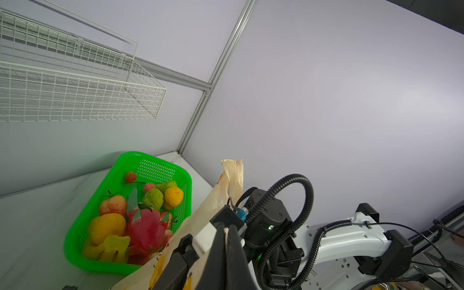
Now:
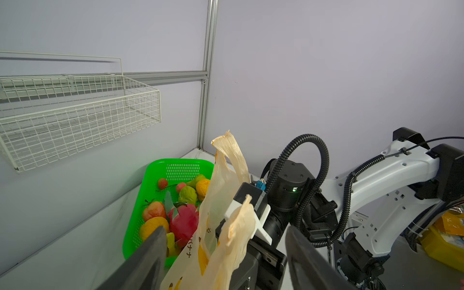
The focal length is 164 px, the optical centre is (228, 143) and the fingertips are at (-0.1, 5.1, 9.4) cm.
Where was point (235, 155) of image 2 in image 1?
[236, 183]
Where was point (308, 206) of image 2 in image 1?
[278, 247]
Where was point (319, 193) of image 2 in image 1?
[291, 237]
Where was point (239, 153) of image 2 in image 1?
[240, 182]
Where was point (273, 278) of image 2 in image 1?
out of view
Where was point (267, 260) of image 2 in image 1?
out of view
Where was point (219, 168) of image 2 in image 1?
[218, 190]
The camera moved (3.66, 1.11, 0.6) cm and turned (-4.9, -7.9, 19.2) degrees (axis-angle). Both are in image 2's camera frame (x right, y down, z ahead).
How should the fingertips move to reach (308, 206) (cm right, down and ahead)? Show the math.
In image 1: (278, 247)
Lens distortion: small, but non-square pixels can throw off triangulation
Depth by eye ≈ 29.0 cm
Right of the camera ≈ 14.4 cm
Down from the camera ≈ 10.5 cm
From the fingertips = (right, down, depth) − fingertips = (14.4, 10.5, 29.0) − (-0.1, 5.1, 9.4) = (14.5, 5.4, 19.6) cm
Is that point where the fingertips would close? no
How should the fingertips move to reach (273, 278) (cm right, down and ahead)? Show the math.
In image 1: out of view, so can't triangulate
Depth by eye ≈ 20.9 cm
Right of the camera ≈ 5.9 cm
Down from the camera ≈ 16.2 cm
From the fingertips = (right, down, depth) − fingertips = (5.9, 16.2, 20.9) − (-0.1, 5.1, 9.4) = (6.0, 11.1, 11.5) cm
Is that point where the fingertips would close? no
